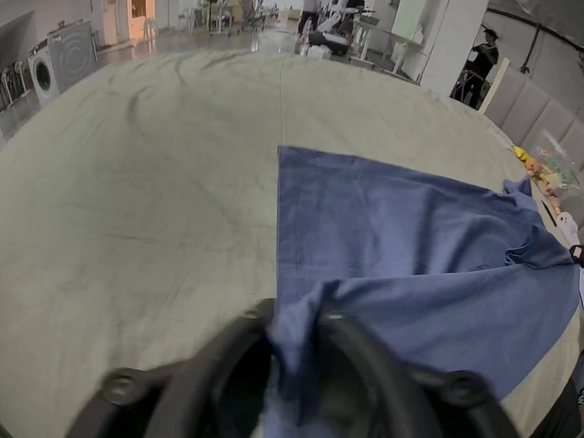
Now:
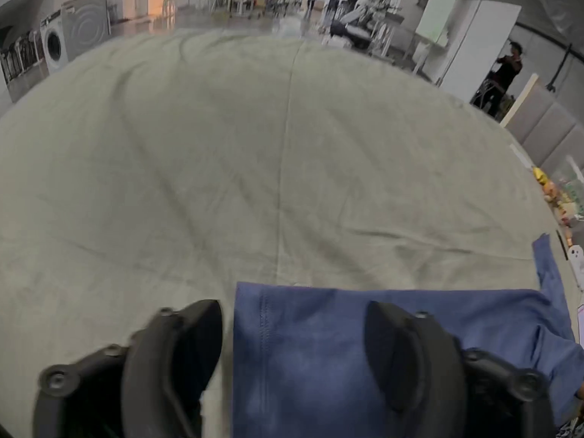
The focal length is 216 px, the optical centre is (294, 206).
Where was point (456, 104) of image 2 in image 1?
[432, 99]
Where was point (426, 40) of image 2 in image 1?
[402, 39]
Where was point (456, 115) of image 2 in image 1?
[432, 109]
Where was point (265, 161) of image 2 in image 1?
[272, 161]
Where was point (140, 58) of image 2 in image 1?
[140, 82]
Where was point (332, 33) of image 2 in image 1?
[311, 43]
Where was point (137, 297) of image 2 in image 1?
[185, 266]
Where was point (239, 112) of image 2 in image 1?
[244, 125]
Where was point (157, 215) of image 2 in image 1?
[193, 206]
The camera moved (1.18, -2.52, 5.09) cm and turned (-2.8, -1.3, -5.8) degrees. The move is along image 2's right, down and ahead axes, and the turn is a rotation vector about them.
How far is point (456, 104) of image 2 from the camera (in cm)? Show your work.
Match in image 1: (432, 99)
Lens distortion: too large to triangulate
Estimated depth ≈ 55.9 cm
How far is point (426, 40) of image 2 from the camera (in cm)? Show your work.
Match in image 1: (402, 39)
Lens distortion: too large to triangulate
Estimated depth ≈ 244.9 cm
